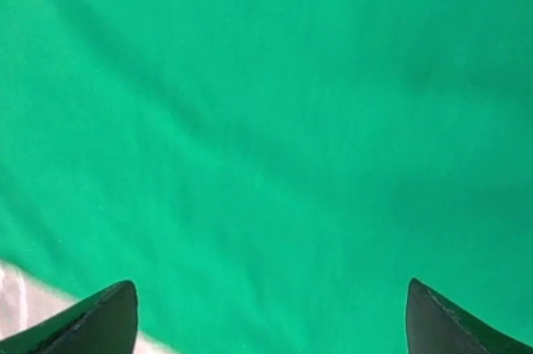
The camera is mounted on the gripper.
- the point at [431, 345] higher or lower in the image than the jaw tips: lower
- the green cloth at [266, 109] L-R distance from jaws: 5 millimeters left
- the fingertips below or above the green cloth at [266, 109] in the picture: below
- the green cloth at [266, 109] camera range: 240 millimeters
